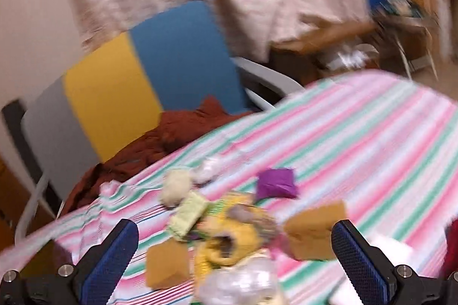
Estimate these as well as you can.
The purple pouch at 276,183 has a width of 6 cm.
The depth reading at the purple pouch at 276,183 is 33 cm.
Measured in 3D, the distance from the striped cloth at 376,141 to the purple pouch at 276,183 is 20 cm.
